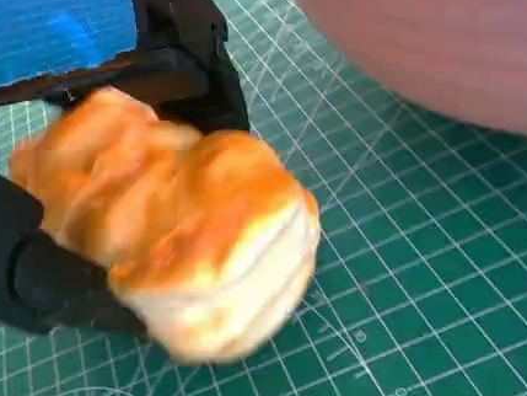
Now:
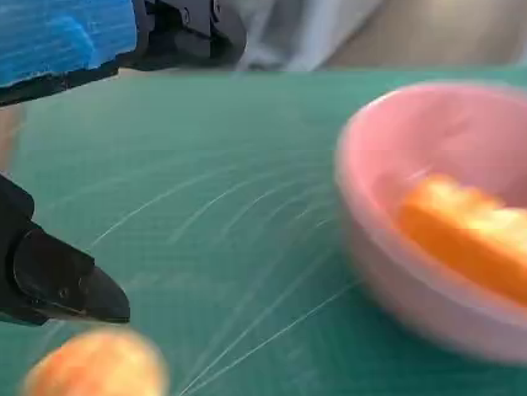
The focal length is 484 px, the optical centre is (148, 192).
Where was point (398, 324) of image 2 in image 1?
out of view
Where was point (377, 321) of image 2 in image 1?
[479, 162]
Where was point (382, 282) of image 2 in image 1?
[442, 38]
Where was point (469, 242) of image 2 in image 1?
out of view
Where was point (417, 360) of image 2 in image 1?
out of view
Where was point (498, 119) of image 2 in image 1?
out of view
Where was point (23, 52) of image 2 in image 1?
on the gripper
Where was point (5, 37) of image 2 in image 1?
on the gripper
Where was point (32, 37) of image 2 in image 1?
on the gripper
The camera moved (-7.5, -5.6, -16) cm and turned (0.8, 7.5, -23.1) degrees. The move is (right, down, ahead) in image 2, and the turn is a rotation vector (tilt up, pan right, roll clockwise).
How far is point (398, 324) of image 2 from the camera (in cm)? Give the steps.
Match in image 1: out of view, so can't triangulate
Estimated depth ~ 31.4 cm
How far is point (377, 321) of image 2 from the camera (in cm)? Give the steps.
Match in image 1: (479, 162)
Lens distortion: small
Corrected for the turn = (479, 162) rotated by (-0.8, -7.5, 23.1) degrees = (380, 281)
Shift in y = 281 - 321 = -40 px
Pixels from centre = 281 - 192 = 89 px
Depth = (focal length * move down - pixels from centre * move ahead) / shift = (484 * (-5.6) - 89 * (-16)) / (-40) = (-2710.4 - (-1424)) / (-40) = -1286.4 / (-40) = 32.2 cm
